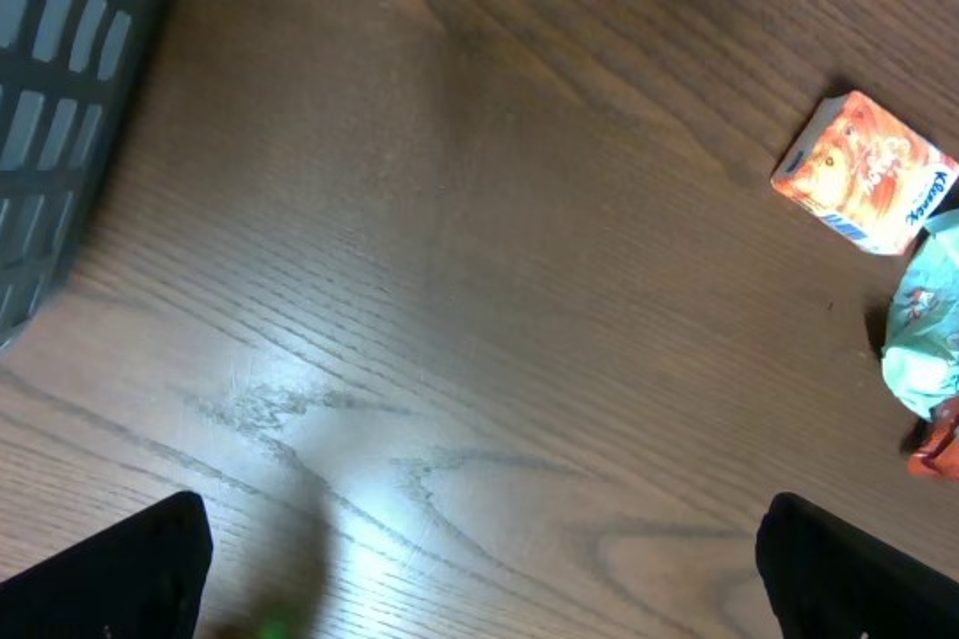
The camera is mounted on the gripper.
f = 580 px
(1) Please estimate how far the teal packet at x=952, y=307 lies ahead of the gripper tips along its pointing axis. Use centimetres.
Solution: roughly 20.6 cm
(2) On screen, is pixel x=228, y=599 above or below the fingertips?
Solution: below
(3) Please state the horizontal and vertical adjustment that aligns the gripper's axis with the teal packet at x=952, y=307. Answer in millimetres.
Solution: 251 mm right; 56 mm down
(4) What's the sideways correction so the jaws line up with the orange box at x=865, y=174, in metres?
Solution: 0.190 m right
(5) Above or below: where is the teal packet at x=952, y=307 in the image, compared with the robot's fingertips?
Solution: above
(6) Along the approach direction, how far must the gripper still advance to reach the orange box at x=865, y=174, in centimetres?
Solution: roughly 21.6 cm
